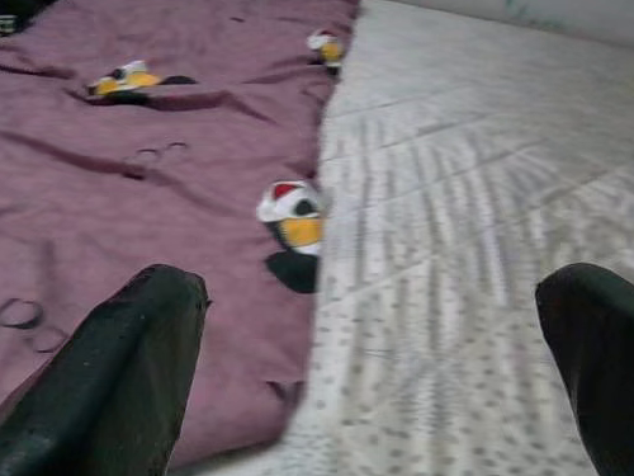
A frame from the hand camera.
* **measured depth of the surface at (x=564, y=135):** 30.1 in.
* **the surface at (x=482, y=430) vs the surface at (x=386, y=254) closest:** The surface at (x=482, y=430).
* **straight-line distance the surface at (x=443, y=104) to the surface at (x=482, y=430):** 21.9 in.
* **farther object (the surface at (x=168, y=304) | the surface at (x=400, y=69)):** The surface at (x=400, y=69).
* **the surface at (x=443, y=104) camera depth:** 30.9 in.
